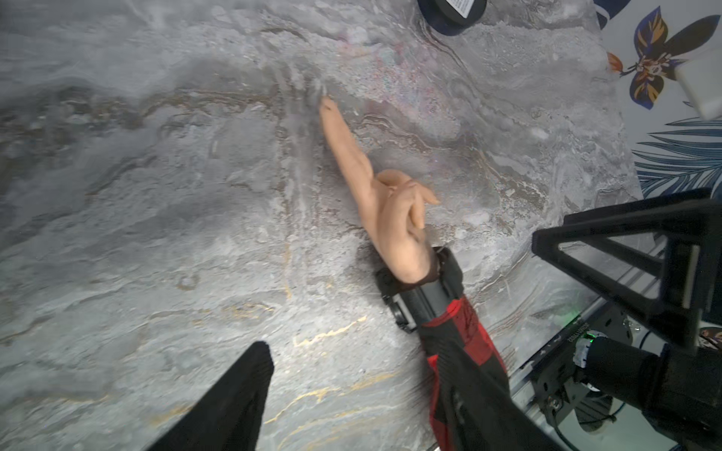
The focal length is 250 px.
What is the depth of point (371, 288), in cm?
24.6
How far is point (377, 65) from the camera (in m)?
0.26
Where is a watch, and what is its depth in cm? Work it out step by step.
Pixel: (417, 304)
Edge pixels: (387, 305), (459, 267)
Size in pixels = √((459 − 387)² + (305 − 267)²) = 81 px
Real size ≈ 7.2 cm
Distance = focal length × real size / size in pixels = 250 × 7.2 / 81 = 22.2 cm
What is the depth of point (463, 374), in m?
0.08
